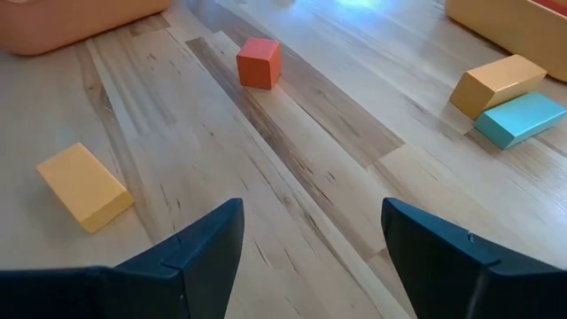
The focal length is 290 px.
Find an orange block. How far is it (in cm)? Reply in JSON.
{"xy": [259, 57], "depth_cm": 23.4}
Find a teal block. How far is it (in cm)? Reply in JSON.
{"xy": [528, 114], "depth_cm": 21.4}
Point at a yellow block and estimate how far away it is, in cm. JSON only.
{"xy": [95, 198], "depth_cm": 16.7}
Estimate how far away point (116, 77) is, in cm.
26.5
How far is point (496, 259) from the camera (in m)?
0.061
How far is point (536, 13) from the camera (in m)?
0.254
